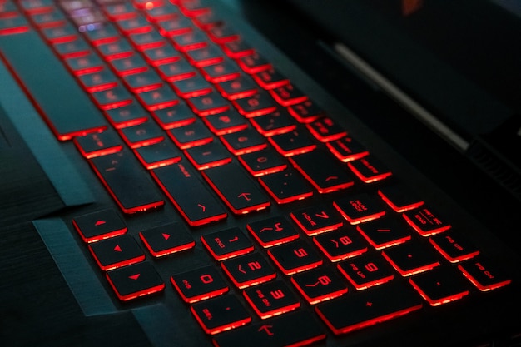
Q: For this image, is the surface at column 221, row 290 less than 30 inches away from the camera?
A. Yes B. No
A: A
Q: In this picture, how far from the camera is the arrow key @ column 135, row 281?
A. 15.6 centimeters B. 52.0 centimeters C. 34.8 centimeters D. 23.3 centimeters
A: C
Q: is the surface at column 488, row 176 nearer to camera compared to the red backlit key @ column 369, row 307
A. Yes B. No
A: B
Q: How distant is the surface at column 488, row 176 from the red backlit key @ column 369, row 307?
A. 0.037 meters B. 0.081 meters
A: B
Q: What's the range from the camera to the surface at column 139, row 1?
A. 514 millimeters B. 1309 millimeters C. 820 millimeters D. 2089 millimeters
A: A
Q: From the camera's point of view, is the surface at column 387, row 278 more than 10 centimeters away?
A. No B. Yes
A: B
